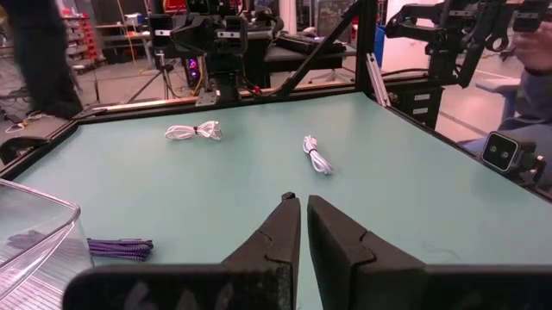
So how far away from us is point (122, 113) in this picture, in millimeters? 551 millimeters.
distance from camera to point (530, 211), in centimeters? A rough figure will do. 29 centimeters.
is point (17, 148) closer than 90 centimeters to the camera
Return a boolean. True
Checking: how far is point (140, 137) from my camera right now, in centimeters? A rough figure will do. 47 centimeters.
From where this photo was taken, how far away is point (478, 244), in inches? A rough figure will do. 10 inches.
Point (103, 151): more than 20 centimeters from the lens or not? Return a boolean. True
